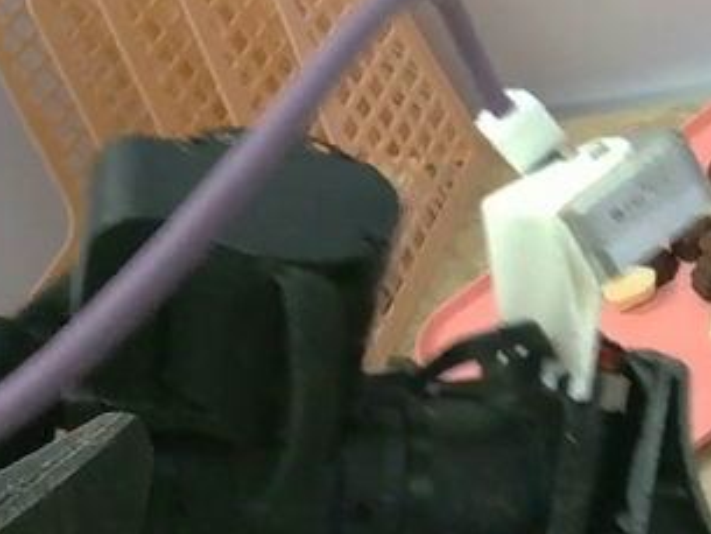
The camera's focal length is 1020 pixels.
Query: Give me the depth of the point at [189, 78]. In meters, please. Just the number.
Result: 0.835
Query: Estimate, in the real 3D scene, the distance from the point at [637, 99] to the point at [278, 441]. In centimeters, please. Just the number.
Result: 60.1
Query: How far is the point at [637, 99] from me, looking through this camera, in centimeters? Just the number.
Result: 76.9
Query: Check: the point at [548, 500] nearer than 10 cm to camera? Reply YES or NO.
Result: NO.
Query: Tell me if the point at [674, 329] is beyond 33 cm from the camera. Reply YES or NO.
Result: YES.
